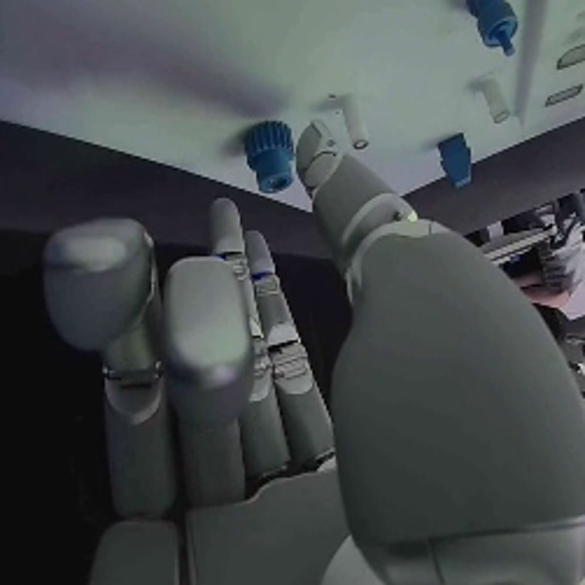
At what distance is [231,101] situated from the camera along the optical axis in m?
0.110

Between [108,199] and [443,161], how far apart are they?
0.655ft

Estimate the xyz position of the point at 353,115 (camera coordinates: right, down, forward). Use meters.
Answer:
(0.024, -0.061, 0.124)

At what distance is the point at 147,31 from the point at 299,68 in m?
0.053

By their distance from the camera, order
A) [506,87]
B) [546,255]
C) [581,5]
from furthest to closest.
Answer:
[546,255]
[506,87]
[581,5]

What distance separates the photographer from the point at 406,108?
0.461 feet

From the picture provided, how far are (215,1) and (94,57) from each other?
38mm

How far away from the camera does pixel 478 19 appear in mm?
80

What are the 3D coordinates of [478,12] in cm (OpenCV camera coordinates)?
(6.1, -7.8, 7.9)

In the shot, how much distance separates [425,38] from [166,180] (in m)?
0.134

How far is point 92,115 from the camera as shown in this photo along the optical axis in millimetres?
93

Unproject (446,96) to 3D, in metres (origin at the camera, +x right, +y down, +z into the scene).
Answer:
(0.075, -0.080, 0.134)

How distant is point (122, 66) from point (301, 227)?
21.2 cm

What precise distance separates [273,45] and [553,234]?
174.5 centimetres

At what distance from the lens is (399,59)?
10.7cm

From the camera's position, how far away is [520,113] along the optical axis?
15.0cm

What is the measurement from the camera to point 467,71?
0.117m

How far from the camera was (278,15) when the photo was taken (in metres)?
0.081

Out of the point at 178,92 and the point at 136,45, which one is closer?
the point at 136,45

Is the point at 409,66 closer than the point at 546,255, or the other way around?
the point at 409,66

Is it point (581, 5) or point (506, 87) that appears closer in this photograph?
point (581, 5)

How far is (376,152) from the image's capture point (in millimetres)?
177

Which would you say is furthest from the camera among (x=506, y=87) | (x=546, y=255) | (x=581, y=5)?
(x=546, y=255)
